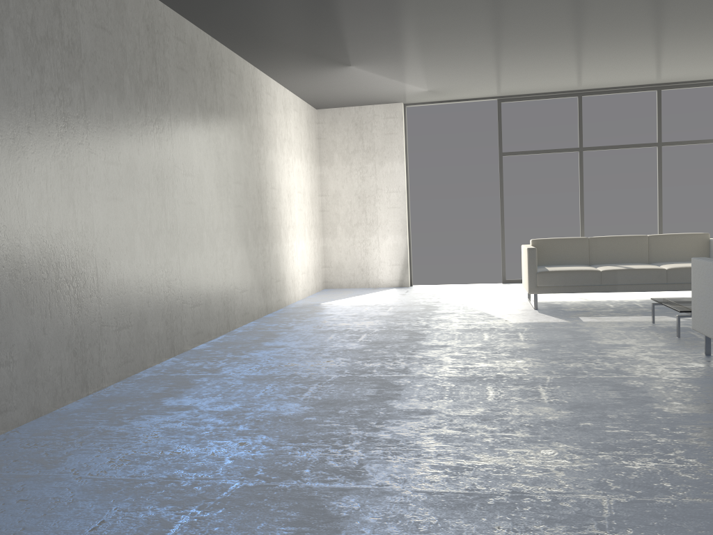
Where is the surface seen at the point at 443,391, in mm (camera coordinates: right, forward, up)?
(447, 3181, -640)

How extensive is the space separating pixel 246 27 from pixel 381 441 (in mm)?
3748

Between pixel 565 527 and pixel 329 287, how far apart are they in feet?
23.1

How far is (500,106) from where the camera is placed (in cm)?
824

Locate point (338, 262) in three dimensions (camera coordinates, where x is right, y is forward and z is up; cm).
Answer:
(-25, 866, 6)

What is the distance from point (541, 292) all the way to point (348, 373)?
9.38 ft

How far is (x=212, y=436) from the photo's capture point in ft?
8.67

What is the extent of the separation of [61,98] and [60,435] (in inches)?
68.4

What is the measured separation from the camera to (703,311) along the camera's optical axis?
355 centimetres

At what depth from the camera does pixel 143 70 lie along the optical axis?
409 cm

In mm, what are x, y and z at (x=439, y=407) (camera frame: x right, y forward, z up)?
(392, 2910, -661)

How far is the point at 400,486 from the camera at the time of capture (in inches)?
81.0

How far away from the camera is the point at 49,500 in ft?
6.78

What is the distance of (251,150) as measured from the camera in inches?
236

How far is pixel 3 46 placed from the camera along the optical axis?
2.87 m

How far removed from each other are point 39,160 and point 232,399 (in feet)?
5.06

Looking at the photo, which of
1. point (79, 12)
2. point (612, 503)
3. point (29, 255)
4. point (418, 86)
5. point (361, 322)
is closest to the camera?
point (612, 503)

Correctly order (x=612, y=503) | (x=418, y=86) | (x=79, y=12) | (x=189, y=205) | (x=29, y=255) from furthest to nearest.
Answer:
(x=418, y=86) > (x=189, y=205) > (x=79, y=12) > (x=29, y=255) > (x=612, y=503)

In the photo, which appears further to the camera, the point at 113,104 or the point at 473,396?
the point at 113,104

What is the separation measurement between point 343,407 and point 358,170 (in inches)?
231

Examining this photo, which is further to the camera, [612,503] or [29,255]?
[29,255]

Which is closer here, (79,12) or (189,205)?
(79,12)

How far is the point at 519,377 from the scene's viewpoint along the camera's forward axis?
134 inches
